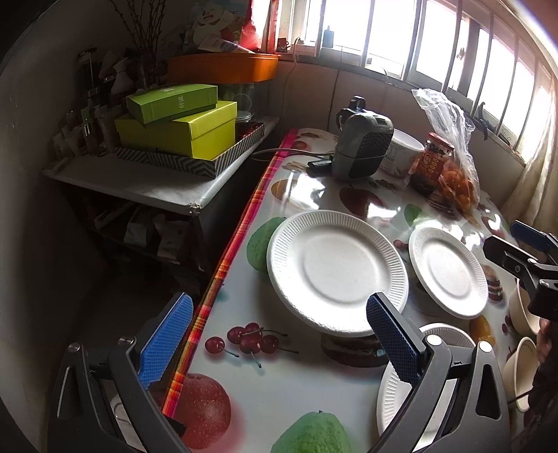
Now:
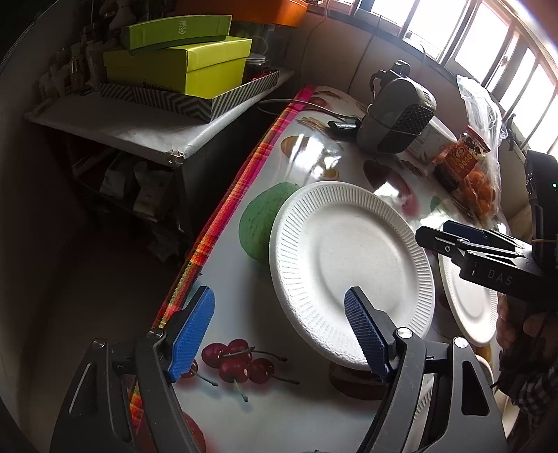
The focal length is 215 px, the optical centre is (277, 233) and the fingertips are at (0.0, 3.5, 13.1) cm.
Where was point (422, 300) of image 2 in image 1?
[395, 287]
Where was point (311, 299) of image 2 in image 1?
[301, 293]
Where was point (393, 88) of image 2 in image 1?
[349, 124]
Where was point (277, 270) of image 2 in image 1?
[273, 275]
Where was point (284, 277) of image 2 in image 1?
[278, 279]
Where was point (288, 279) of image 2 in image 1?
[282, 280]
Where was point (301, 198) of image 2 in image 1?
[287, 226]
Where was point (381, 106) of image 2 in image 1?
[343, 141]
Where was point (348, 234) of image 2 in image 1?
[327, 246]
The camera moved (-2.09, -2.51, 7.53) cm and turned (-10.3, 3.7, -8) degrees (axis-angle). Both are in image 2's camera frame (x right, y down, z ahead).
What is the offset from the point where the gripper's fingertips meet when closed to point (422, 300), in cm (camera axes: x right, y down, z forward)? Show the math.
Same point in image 1: (395, 287)
Lens distortion: too large to triangulate
Depth by eye ≈ 16.5 cm
Right of the camera ≈ 14.1 cm
Down from the camera ≈ 6.5 cm
Offset = (right, down, depth) − fingertips = (14.1, 6.5, 16.5) − (0.0, 3.5, 13.1) = (14.1, 3.0, 3.4) cm
Between the fingers? no
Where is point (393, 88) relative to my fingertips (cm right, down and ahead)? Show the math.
Same point in image 1: (349, 124)
Lens distortion: too large to triangulate
Depth by eye ≈ 18.9 cm
Right of the camera ≈ 14.2 cm
Down from the camera ≈ -17.8 cm
Offset = (right, down, depth) − fingertips = (14.2, -17.8, 18.9) − (0.0, 3.5, 13.1) = (14.2, -21.3, 5.8) cm
Between the fingers? no
